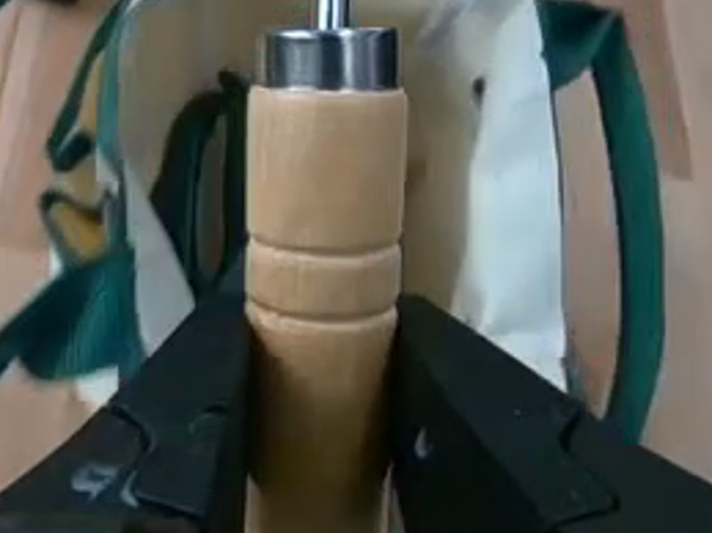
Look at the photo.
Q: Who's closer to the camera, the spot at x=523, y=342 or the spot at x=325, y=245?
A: It's the spot at x=325, y=245.
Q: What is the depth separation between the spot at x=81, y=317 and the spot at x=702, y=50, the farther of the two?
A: It's 286 mm farther away.
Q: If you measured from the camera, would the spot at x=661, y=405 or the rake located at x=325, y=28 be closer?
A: The rake located at x=325, y=28 sits closer.
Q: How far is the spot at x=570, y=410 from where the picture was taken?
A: I'd estimate 79 mm.
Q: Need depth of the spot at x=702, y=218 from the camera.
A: Maybe 430 mm.
